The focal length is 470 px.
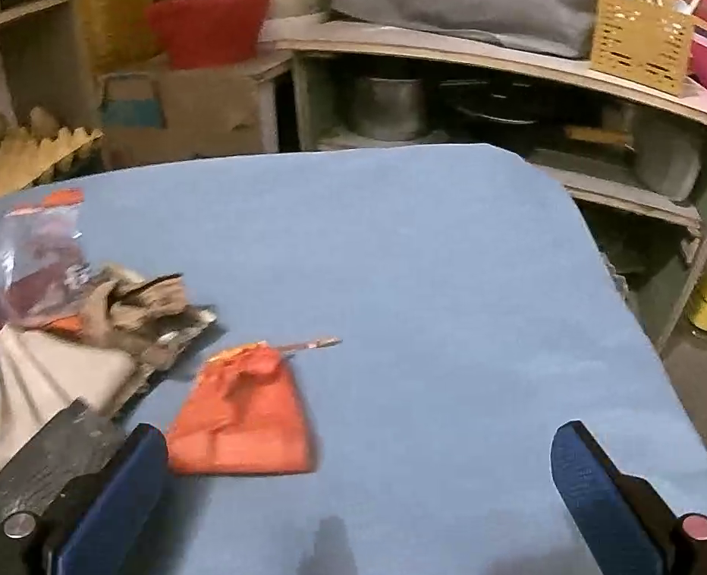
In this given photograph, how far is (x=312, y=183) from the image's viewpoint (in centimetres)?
39.5

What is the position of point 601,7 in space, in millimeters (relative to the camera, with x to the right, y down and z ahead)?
(356, -406, 517)

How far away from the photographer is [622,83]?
54.2 cm

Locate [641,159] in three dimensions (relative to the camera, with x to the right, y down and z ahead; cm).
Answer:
(51.3, -23.0, 70.2)

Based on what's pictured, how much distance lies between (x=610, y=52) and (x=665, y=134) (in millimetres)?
191

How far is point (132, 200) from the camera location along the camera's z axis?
0.384 metres

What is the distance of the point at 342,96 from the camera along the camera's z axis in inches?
32.45

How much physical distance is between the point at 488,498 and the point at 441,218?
22.2 cm

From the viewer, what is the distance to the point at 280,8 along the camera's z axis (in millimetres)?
801

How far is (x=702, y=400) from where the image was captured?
0.769 m

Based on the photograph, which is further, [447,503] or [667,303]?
[667,303]

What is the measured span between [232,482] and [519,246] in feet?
0.814

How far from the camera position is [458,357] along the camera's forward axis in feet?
0.810

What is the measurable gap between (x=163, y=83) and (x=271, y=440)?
0.659 meters

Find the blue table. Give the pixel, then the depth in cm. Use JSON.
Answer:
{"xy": [431, 269], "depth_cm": 30.5}

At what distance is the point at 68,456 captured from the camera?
0.466ft

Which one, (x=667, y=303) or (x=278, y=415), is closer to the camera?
(x=278, y=415)

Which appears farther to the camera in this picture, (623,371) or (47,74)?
(47,74)
